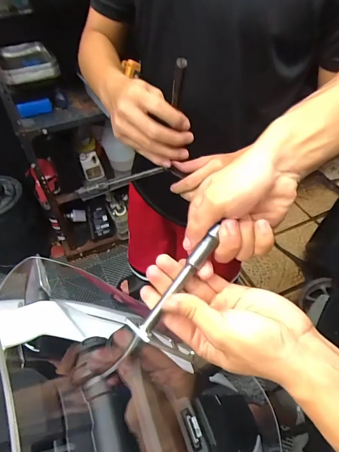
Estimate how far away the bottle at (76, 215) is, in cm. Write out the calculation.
Opposite edges: (66, 216), (86, 216)
Real size ≈ 10.8 cm
Size in the image = 86 - 66 = 20 px
Focal length ≈ 310 px
Distance from the camera = focal length · real size / size in the image = 310 · 10.8 / 20 = 167.4 cm
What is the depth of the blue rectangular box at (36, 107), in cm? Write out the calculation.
Opposite edges: (17, 112), (52, 104)
Real size ≈ 12.9 cm
Size in the image = √((52 - 17)² + (112 - 104)²) = 36 px
Distance from the camera = focal length · real size / size in the image = 310 · 12.9 / 36 = 111.1 cm
